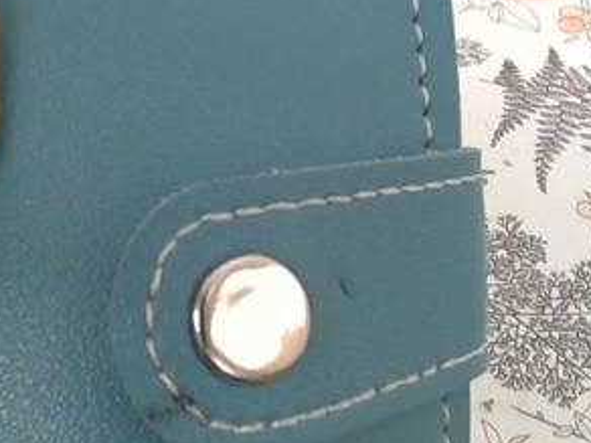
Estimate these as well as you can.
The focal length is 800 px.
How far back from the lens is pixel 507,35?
Its depth is about 36.3 centimetres.

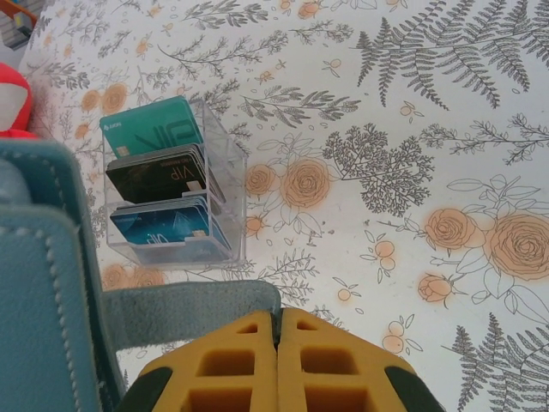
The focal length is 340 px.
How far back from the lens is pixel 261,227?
Its depth is about 27.4 centimetres.

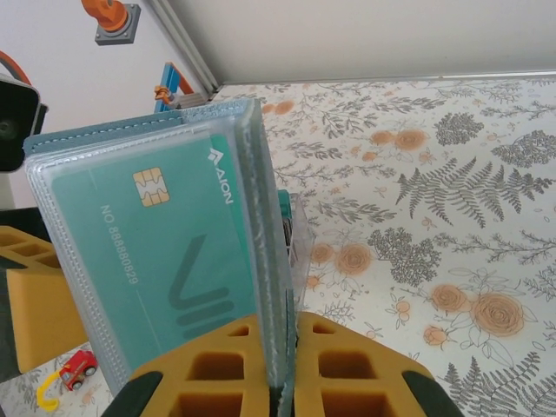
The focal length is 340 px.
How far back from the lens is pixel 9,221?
Its depth is about 15.8 centimetres.

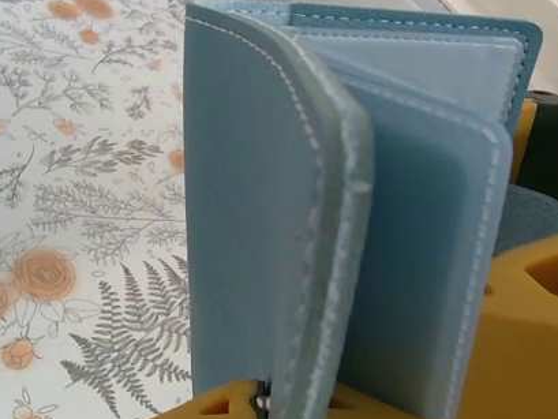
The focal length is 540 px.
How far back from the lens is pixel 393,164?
Its depth is about 6.4 centimetres.

